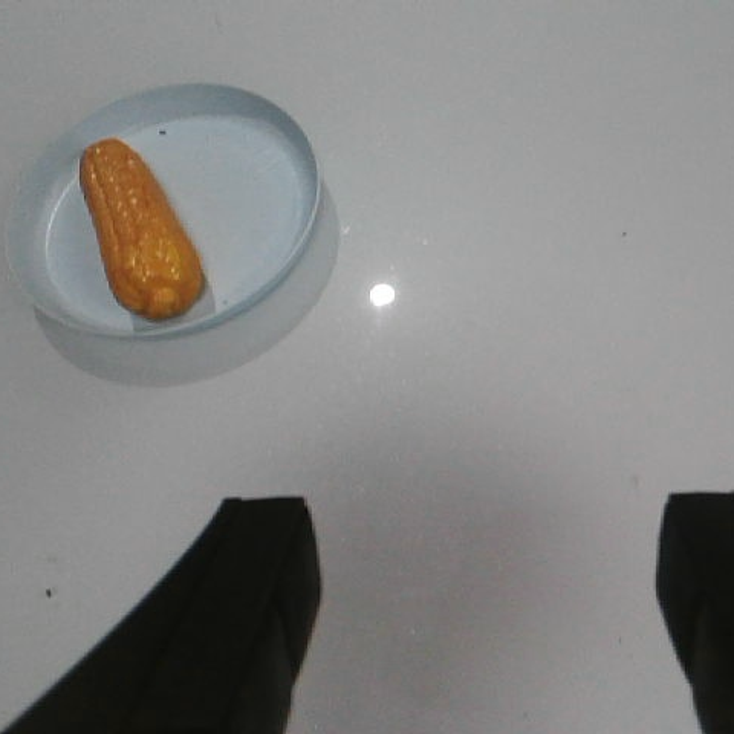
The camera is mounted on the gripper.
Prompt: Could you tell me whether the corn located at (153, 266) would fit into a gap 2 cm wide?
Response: No

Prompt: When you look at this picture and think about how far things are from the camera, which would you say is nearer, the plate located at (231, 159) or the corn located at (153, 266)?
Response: The corn

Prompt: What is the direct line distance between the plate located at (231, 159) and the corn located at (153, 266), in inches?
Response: 4.4 in

